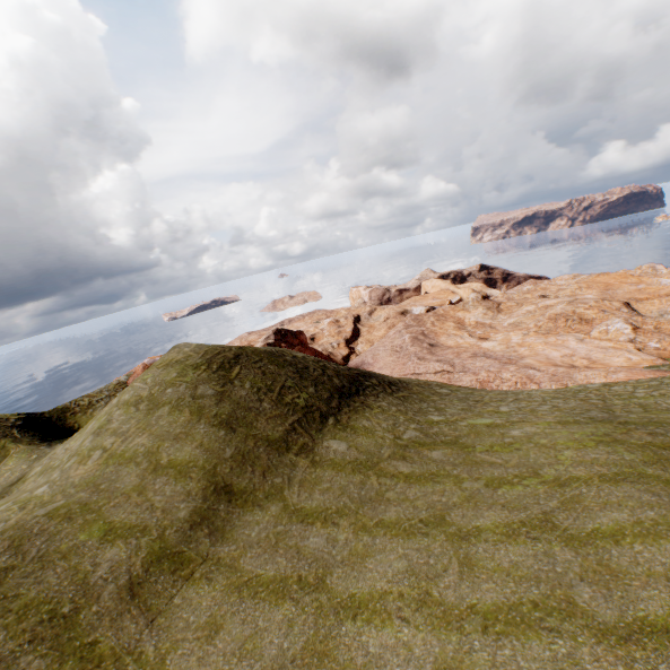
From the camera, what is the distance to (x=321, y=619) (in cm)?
901

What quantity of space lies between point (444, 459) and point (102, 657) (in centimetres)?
1286

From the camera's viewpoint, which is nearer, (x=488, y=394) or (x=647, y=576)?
(x=647, y=576)

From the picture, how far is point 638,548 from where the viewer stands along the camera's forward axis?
8.70 m

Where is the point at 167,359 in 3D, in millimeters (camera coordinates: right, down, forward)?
(-10459, 1611, 22279)

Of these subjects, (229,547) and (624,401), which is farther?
(624,401)

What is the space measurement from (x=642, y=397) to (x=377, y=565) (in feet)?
67.4

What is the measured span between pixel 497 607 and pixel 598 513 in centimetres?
456

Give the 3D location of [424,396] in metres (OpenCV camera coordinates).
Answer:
(6.45, 4.50, 26.43)

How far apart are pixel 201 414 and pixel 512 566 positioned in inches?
554

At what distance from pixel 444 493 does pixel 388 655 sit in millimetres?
6257

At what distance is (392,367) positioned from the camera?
145 ft

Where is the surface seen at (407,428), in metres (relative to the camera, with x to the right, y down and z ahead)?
(3.82, 5.03, 19.31)

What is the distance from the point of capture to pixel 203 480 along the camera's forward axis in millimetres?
14391

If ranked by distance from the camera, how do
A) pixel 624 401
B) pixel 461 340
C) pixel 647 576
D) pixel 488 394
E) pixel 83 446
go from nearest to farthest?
pixel 647 576, pixel 83 446, pixel 624 401, pixel 488 394, pixel 461 340

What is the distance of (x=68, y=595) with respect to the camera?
10181 mm

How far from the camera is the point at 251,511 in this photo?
13.5 m

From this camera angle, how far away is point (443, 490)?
1335 centimetres

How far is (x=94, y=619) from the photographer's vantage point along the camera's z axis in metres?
9.64

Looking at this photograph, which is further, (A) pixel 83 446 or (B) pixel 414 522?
(A) pixel 83 446

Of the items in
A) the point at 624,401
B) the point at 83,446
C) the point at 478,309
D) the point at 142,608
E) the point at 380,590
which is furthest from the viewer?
the point at 478,309

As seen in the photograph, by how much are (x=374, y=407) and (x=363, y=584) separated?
11.8 metres

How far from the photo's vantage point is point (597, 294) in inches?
1929
